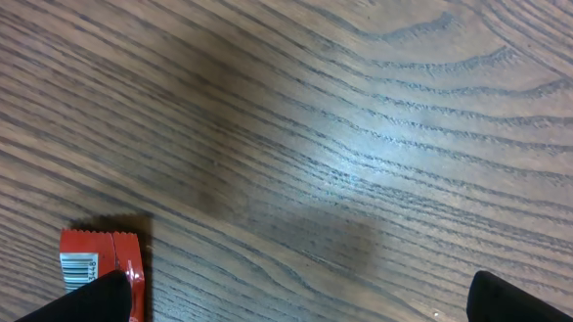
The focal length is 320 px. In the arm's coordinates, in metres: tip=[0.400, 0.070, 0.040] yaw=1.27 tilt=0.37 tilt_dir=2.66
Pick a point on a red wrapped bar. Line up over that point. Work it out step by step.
Red wrapped bar: pixel (96, 263)
Spot straight below the gripper: (286, 242)
Gap right in the image ≈ -0.079 m
Gap up in the image ≈ -0.006 m
Image right, in the arm's axes = (cos(yaw), sin(yaw)) = (cos(1.27), sin(1.27)) = (0.296, 0.955)
Image up, in the arm's axes = (-sin(yaw), cos(yaw)) = (-0.955, 0.296)
Move = gap right · image right + gap up · image up = -0.079 · (0.296, 0.955) + (-0.006) · (-0.955, 0.296) = (-0.018, -0.077) m
New position = tip + move = (0.400, 0.070) + (-0.018, -0.077) = (0.382, -0.007) m
Distance to move = √((-0.018)² + (-0.077)²) = 0.079 m
Lined up before moving (within 0.02 m)? 0.079 ≥ 0.02, so no
